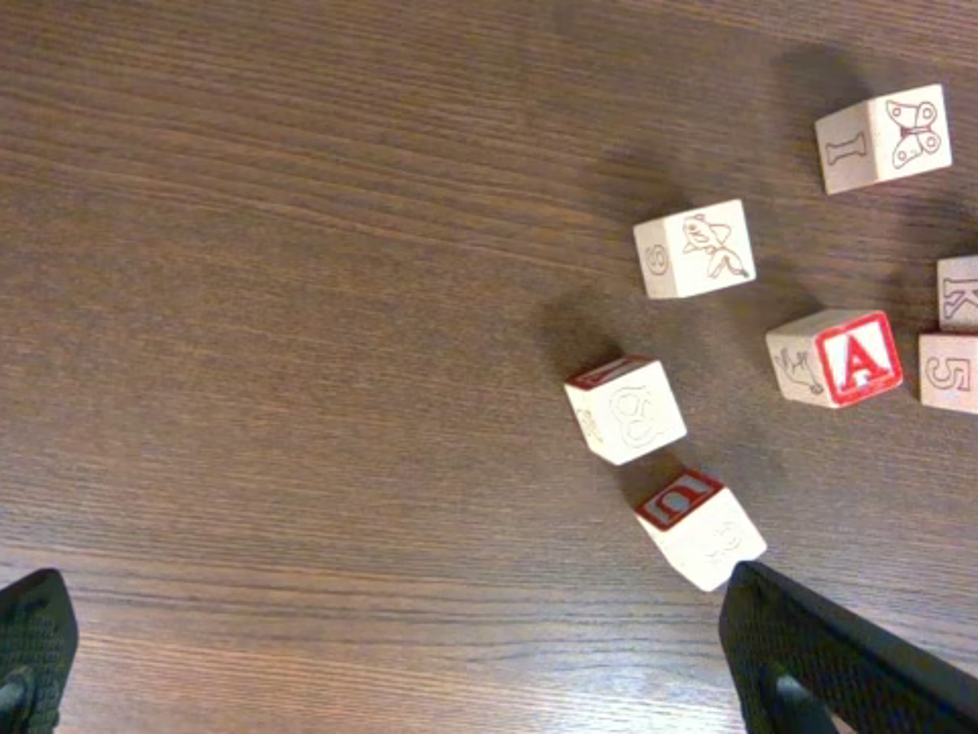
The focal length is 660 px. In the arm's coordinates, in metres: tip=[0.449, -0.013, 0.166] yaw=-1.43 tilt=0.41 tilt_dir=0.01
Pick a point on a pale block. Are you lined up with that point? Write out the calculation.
Pale block: pixel (693, 243)
Going straight down, the gripper lands at: (377, 430)
Offset right in the picture ≈ 0.113 m
Offset up in the picture ≈ 0.073 m
Picture right, in the arm's axes = (cos(yaw), sin(yaw)) = (cos(-1.43), sin(-1.43)) = (0.140, -0.990)
Picture up, in the arm's axes = (-sin(yaw), cos(yaw)) = (0.990, 0.140)
Move = offset right * picture right + offset up * picture up = 0.113 * (0.140, -0.990) + 0.073 * (0.990, 0.140) = (0.088, -0.102) m
Goal = tip + move = (0.449, -0.013) + (0.088, -0.102) = (0.537, -0.115) m
Distance to move = sqrt(0.088^2 + (-0.102)^2) = 0.135 m
Lined up (within 0.02 m)? 0.135 >= 0.02, so no
